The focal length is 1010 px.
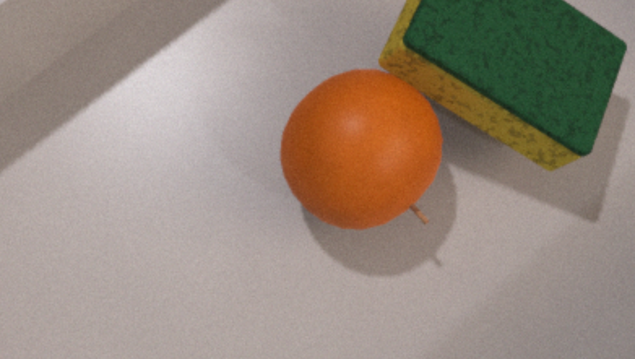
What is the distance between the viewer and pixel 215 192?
469mm

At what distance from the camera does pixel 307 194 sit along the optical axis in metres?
0.42

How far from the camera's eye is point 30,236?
46.6 centimetres

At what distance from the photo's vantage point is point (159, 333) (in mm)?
455

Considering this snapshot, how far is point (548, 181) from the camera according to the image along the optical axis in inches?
18.37

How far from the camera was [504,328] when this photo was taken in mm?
452

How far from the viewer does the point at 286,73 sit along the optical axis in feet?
1.58

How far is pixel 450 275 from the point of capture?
18.02 inches

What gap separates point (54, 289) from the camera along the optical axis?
460 mm
